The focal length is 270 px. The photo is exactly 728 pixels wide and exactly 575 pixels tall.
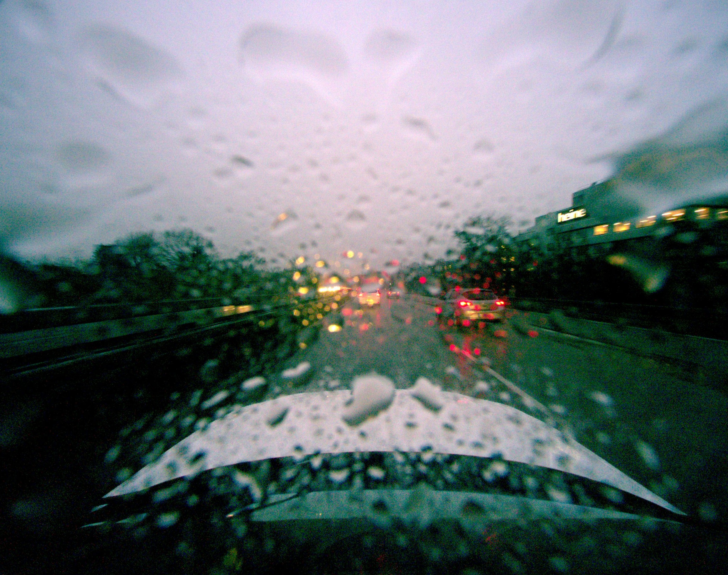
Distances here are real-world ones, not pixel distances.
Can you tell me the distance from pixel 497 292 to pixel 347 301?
13527mm

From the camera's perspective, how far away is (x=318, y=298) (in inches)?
689

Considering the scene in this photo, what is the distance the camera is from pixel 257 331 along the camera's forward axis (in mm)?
8712

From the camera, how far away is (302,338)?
8411 millimetres

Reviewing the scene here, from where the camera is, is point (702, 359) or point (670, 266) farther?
point (670, 266)

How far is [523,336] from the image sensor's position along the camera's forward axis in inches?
339

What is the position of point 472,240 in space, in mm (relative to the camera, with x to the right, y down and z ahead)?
(11214, -4868, 29447)

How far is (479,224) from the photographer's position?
27709 millimetres

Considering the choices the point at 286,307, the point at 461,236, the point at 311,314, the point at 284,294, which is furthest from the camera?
the point at 461,236

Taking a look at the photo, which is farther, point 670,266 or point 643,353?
point 670,266

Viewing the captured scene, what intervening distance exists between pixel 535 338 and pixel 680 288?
3190cm

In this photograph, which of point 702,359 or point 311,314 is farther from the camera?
point 311,314

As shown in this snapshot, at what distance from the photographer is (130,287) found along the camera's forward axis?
68.8 ft

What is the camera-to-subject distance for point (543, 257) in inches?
1995

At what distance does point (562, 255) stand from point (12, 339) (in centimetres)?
5204

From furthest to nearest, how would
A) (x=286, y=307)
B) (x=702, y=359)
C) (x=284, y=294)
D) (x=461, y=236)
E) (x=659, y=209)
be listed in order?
(x=659, y=209)
(x=461, y=236)
(x=286, y=307)
(x=284, y=294)
(x=702, y=359)

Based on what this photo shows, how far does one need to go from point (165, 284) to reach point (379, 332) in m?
30.1

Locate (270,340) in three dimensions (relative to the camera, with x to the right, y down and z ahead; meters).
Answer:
(-2.83, 1.54, 7.79)

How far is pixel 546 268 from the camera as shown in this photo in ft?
156

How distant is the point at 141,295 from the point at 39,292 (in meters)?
8.71

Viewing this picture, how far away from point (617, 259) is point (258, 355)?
4572 cm

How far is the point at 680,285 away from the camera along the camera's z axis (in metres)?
26.3

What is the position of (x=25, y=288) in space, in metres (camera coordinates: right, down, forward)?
(-27.30, 0.19, 21.66)
